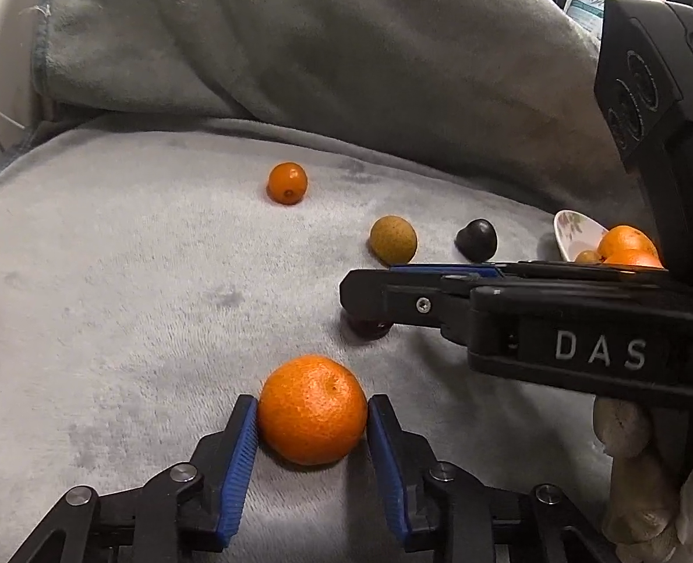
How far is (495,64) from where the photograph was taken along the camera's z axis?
0.221 m

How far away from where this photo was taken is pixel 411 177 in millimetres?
277

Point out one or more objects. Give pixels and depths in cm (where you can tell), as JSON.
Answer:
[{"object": "mandarin", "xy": [312, 409], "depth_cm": 10.0}, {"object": "dark fruit", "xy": [367, 329]}, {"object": "grey plush cushion", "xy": [99, 403], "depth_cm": 9.9}, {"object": "flowered plate", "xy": [573, 228], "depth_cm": 27.1}]

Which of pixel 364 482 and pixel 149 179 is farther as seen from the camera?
pixel 149 179

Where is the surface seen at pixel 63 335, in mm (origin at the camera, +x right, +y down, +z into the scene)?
(-115, 20, 111)

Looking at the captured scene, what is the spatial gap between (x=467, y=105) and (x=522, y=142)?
2.54 inches

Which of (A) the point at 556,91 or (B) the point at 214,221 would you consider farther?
(A) the point at 556,91

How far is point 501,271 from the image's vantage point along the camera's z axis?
140 mm

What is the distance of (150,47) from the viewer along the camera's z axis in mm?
194

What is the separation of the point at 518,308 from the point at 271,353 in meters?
0.098

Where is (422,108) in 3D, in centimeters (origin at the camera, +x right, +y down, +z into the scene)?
(6.1, -13.6, 25.3)

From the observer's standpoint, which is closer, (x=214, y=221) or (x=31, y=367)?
(x=31, y=367)

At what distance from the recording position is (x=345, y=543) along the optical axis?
93 millimetres

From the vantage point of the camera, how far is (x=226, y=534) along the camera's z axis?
2.33 inches

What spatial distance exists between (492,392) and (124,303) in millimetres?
173

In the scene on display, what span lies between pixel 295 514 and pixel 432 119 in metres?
0.275

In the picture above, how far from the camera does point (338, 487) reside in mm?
107

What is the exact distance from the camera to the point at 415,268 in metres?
0.149
